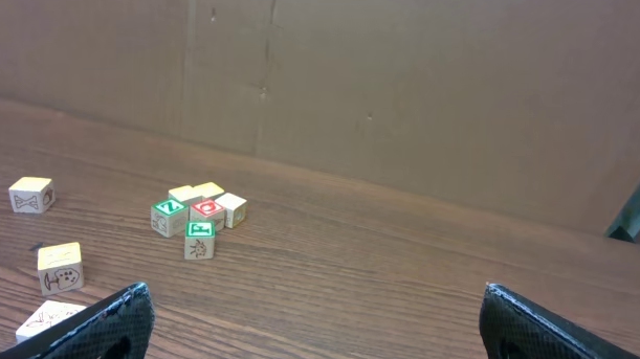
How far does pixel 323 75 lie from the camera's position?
575mm

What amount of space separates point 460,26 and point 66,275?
23.18 inches

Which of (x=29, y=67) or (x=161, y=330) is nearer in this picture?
(x=161, y=330)

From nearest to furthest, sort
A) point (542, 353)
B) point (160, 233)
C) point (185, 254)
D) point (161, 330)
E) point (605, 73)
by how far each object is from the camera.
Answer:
1. point (542, 353)
2. point (161, 330)
3. point (185, 254)
4. point (160, 233)
5. point (605, 73)

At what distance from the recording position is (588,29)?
0.502 meters

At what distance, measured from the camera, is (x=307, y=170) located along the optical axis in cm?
64.3

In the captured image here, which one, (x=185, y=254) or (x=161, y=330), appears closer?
(x=161, y=330)

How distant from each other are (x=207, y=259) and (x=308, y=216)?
16.6cm

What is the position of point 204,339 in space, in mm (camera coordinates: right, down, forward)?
(-98, 136, 286)

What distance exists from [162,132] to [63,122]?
17.6 cm

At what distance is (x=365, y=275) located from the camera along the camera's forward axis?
401 mm

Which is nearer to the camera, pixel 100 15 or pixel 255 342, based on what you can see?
pixel 255 342

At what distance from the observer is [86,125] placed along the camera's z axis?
0.629m

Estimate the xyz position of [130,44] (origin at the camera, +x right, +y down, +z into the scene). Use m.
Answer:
(-0.340, -0.243, 0.598)

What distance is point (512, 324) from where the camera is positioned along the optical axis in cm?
8.0

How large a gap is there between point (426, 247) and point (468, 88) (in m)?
0.270

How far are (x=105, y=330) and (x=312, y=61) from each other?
1.795ft

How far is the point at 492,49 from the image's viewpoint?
52.7 cm

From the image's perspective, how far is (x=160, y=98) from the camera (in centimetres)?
62.8

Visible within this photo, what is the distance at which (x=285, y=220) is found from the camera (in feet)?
1.549

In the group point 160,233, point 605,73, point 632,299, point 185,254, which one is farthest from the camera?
point 605,73

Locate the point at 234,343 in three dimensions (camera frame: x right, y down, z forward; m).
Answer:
(-0.073, 0.140, 0.288)

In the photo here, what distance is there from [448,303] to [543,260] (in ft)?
0.744
